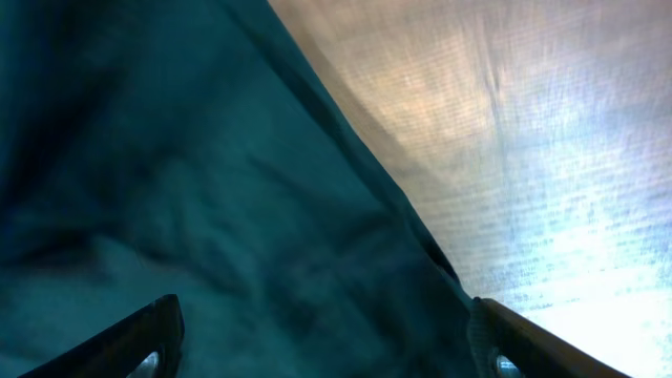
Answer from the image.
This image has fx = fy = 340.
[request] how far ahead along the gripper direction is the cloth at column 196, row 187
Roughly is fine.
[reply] around 7 cm
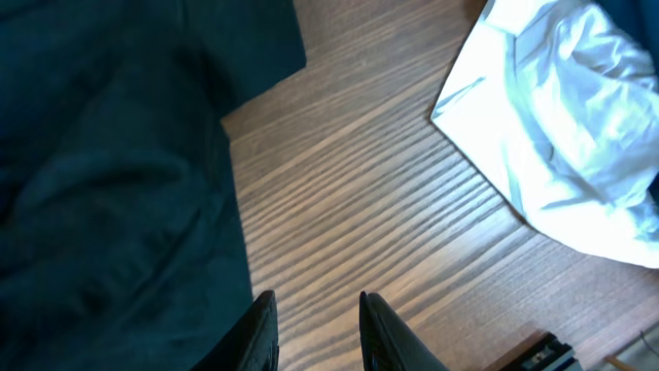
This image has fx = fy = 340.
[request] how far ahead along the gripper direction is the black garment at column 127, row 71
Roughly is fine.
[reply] around 11 cm
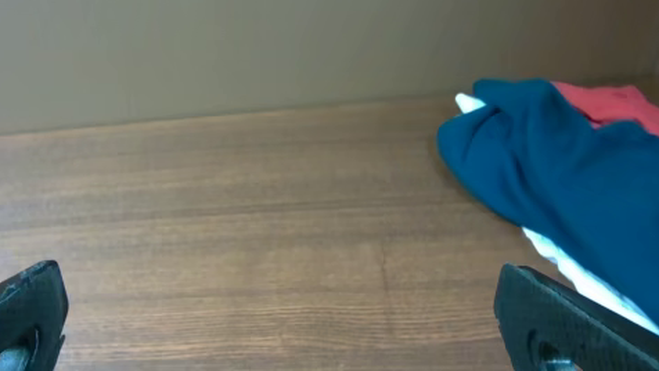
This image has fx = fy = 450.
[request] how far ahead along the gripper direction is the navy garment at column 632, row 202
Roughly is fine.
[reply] around 20 cm
